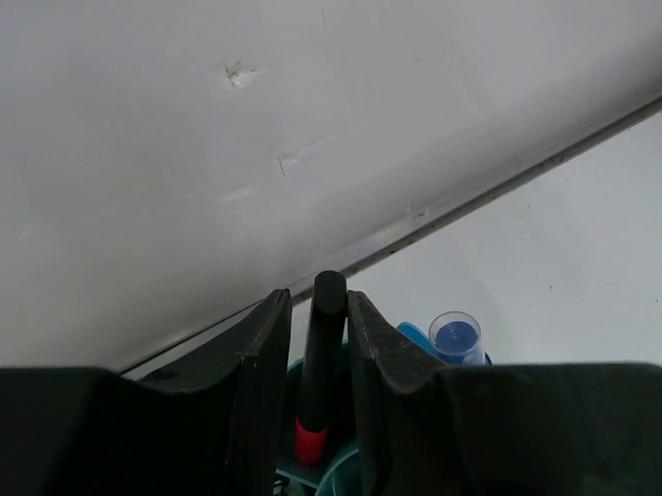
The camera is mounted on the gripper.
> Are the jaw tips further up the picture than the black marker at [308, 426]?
Yep.
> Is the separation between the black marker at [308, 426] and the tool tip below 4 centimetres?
Nope.
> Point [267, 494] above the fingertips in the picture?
Nope.
